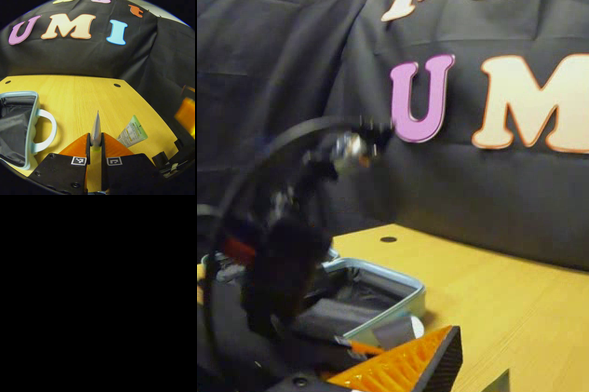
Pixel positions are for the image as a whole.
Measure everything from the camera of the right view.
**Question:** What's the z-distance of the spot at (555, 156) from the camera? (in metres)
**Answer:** 0.656 m

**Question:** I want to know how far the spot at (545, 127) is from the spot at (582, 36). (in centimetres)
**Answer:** 31.7 cm

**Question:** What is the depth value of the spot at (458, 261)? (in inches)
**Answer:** 30.0 in

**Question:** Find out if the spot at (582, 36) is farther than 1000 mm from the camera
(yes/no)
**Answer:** no

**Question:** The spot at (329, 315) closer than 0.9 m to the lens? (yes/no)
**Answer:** yes

